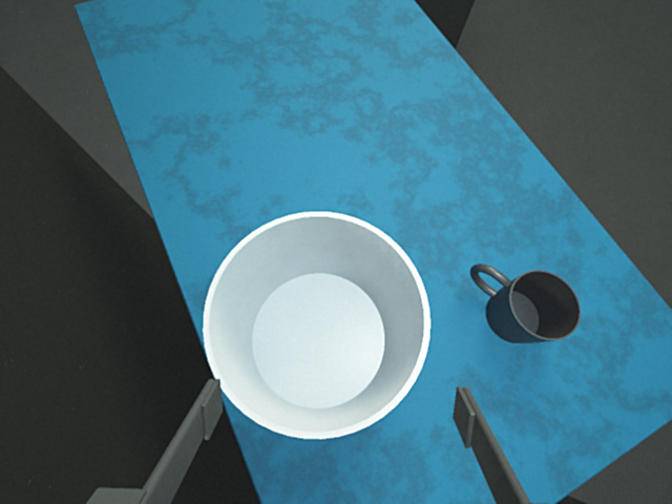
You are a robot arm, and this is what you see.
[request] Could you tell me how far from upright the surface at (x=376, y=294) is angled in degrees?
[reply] approximately 6°
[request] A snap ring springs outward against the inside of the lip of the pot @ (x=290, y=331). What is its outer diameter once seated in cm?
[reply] approximately 17.1 cm
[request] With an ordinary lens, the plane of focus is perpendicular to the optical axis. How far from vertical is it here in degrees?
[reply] approximately 69°
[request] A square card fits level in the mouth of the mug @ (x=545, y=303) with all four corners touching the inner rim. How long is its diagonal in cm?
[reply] approximately 7.2 cm
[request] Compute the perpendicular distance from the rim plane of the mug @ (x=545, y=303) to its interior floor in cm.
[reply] approximately 6.7 cm
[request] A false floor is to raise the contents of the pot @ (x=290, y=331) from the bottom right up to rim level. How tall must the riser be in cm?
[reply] approximately 14.6 cm
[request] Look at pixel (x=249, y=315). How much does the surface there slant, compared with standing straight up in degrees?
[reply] approximately 6°
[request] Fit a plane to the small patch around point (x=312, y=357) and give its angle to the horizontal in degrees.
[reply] approximately 0°
